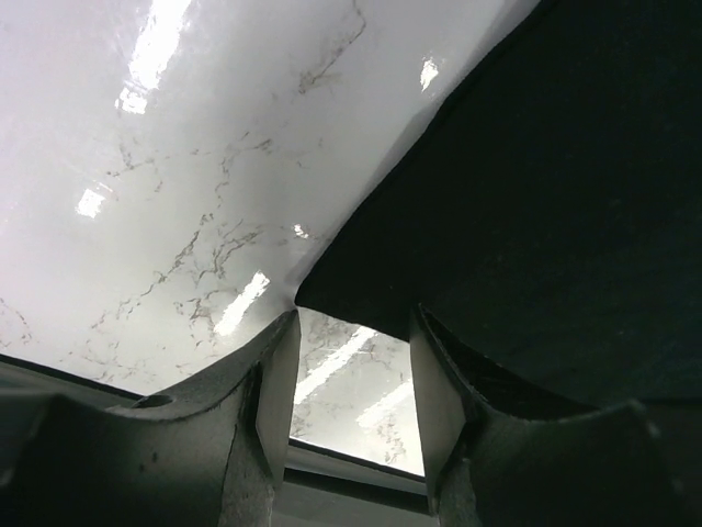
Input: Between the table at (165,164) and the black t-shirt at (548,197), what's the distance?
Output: ~4.2 in
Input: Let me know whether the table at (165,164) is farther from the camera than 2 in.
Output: yep
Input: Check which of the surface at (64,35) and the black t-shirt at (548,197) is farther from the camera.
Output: the black t-shirt at (548,197)
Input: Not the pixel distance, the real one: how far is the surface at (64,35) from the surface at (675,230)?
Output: ~6.9 in
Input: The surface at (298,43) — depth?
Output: ~3.8 in
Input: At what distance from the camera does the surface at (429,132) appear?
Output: ~4.4 in
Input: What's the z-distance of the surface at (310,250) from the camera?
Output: ~5.2 in
